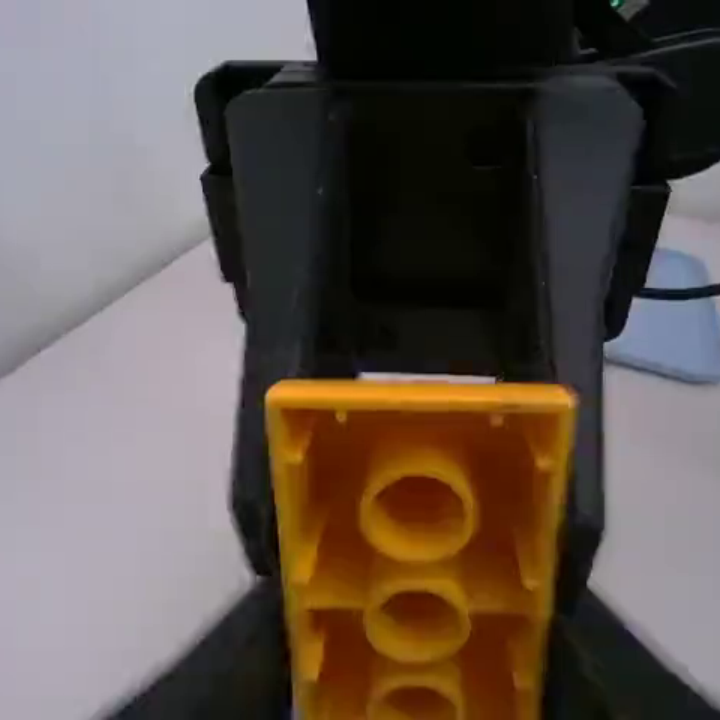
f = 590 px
finger-to-studded yellow block at pixel [422, 491] gap: 3.0 cm
